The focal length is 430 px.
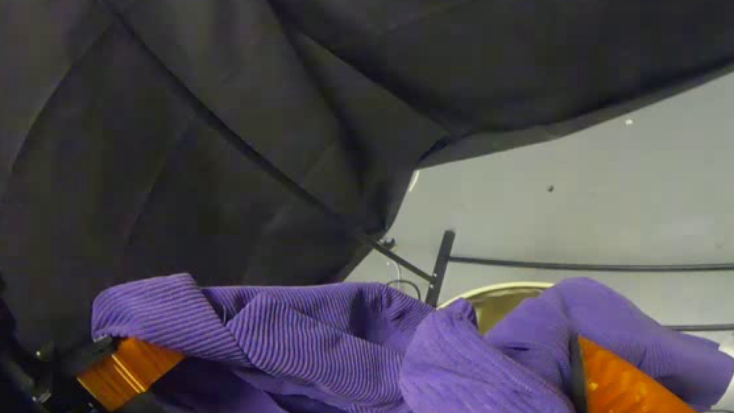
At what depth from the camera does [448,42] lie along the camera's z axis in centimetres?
102.0

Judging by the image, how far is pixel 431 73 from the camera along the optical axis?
3.649ft

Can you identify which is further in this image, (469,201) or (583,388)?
(469,201)

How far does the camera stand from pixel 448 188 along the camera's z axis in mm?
1229

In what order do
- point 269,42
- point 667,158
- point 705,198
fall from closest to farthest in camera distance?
point 705,198 → point 667,158 → point 269,42

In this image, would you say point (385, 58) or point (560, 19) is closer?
point (560, 19)

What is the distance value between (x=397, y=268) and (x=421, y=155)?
420mm

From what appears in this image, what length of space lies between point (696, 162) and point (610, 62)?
397 mm

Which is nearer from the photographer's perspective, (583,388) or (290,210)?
(583,388)

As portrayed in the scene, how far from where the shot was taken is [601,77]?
97.7cm

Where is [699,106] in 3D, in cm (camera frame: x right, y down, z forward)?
(89.5, -30.7, 86.3)

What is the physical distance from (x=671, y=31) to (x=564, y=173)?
54.1cm

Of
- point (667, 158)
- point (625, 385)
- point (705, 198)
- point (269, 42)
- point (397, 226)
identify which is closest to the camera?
point (625, 385)

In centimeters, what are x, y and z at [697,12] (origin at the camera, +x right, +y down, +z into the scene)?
(80.0, -57.0, 72.0)

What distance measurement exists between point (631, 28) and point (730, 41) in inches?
13.10

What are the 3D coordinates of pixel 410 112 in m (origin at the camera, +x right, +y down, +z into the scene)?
(0.126, -0.320, 1.263)

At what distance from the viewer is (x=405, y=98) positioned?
1.239 m

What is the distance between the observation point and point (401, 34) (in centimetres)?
104.3

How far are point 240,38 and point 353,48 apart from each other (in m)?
0.334

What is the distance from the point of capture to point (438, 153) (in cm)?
132.6

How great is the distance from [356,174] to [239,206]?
0.367 meters

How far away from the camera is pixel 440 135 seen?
4.276 feet

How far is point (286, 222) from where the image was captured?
1.199m
